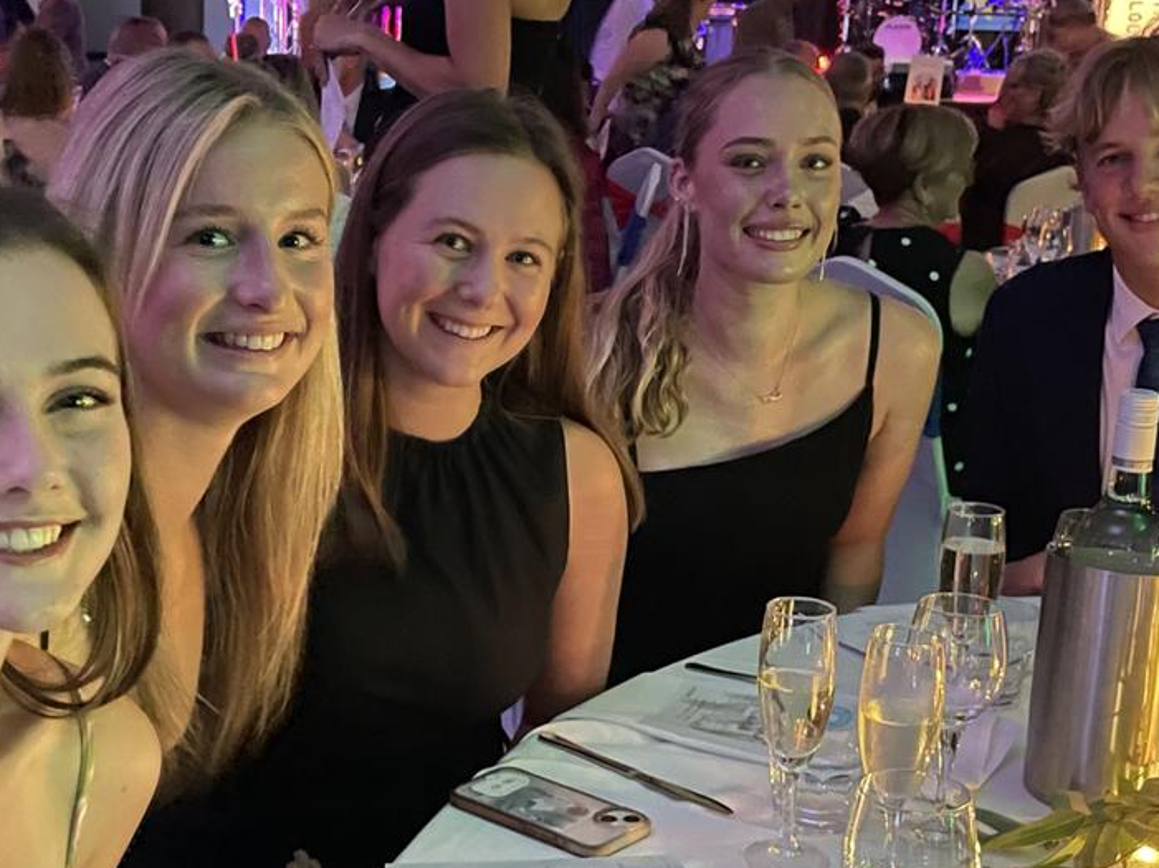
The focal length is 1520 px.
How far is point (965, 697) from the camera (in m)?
1.486
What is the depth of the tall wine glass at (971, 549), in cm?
176.2
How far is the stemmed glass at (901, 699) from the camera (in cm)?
127.0
